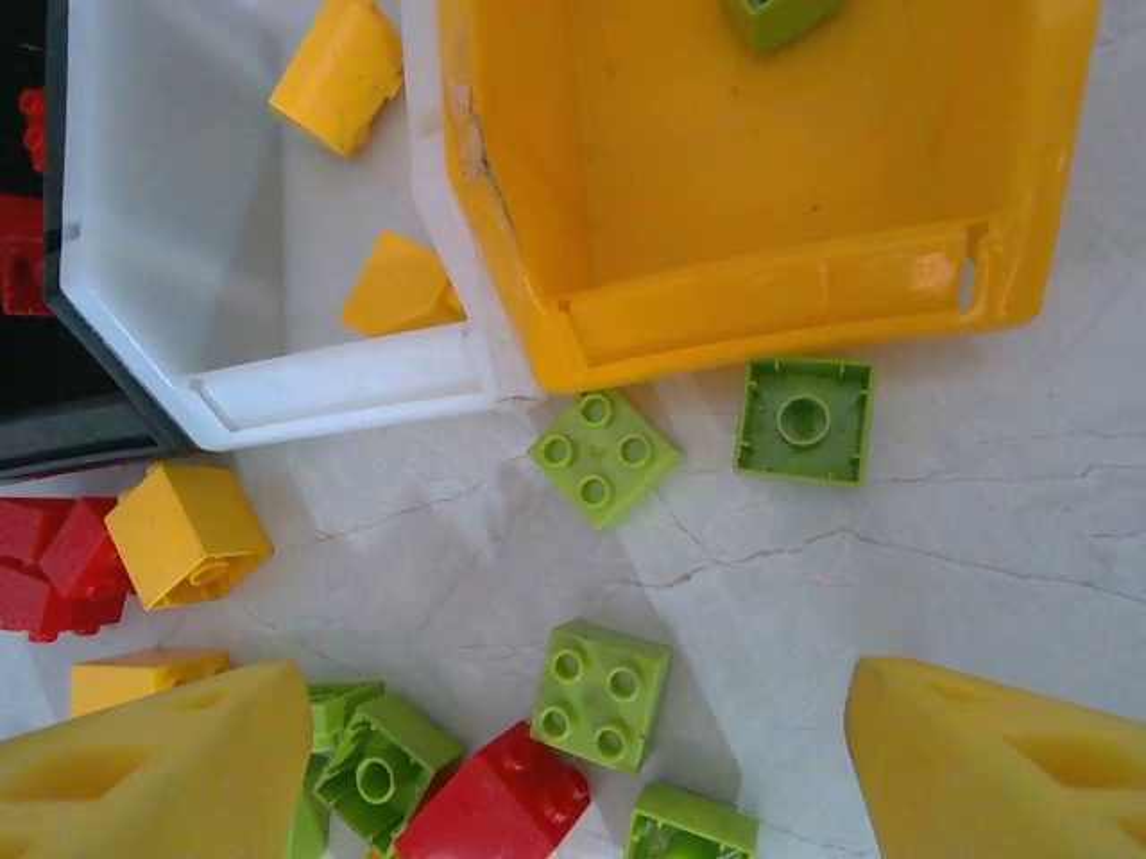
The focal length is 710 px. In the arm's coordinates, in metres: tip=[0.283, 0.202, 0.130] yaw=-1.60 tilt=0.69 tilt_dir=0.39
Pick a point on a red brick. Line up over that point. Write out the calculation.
Red brick: at (491, 806)
Where the gripper would land: (707, 614)
Offset right in the picture ~ -0.054 m
Offset up in the picture ~ -0.048 m
Picture right, in the arm's axes = (cos(yaw), sin(yaw)) = (cos(-1.60), sin(-1.60)) = (-0.029, -1.000)
Picture up, in the arm's axes = (-sin(yaw), cos(yaw)) = (1.000, -0.029)
Move = offset right * picture right + offset up * picture up = -0.054 * (-0.029, -1.000) + (-0.048) * (1.000, -0.029) = (-0.046, 0.055) m
Target = tip + move = (0.283, 0.202) + (-0.046, 0.055) = (0.237, 0.257) m
Length of the move = sqrt((-0.046)**2 + 0.055**2) = 0.072 m
Already lined up (within 0.02 m)? 0.072 >= 0.02, so no
